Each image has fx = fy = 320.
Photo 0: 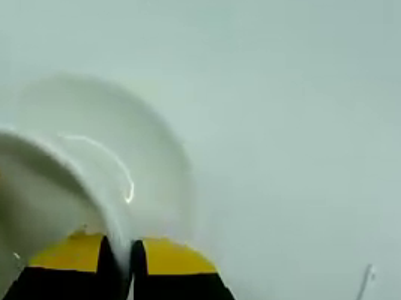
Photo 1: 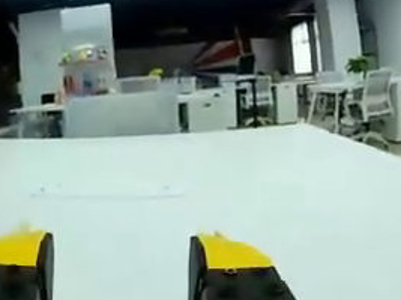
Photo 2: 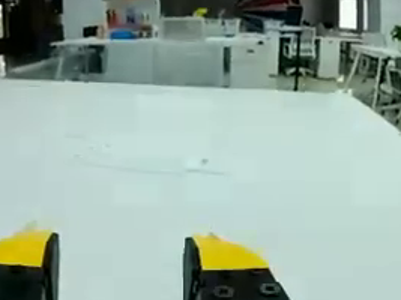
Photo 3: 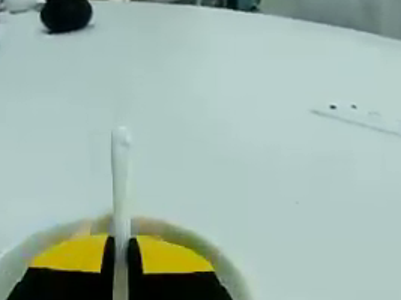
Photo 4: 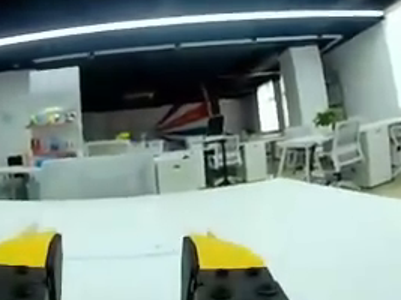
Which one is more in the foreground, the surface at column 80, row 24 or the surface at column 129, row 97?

the surface at column 80, row 24

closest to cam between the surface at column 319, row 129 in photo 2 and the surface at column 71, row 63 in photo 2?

the surface at column 319, row 129 in photo 2

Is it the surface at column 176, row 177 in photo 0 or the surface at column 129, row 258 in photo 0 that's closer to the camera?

the surface at column 129, row 258 in photo 0

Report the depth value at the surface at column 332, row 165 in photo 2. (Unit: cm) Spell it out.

fifty-three centimetres

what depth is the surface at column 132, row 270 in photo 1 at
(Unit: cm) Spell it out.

thirty-one centimetres

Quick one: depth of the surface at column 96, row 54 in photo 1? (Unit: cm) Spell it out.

three hundred eighty-six centimetres

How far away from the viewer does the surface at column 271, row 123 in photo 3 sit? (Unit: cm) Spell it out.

thirty-five centimetres

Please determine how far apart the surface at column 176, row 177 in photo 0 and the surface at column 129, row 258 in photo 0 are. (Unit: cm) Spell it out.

eight centimetres

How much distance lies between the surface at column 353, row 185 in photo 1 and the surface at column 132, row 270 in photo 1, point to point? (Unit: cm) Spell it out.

thirty-eight centimetres

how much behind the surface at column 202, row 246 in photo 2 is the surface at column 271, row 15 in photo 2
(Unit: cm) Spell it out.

five hundred nine centimetres

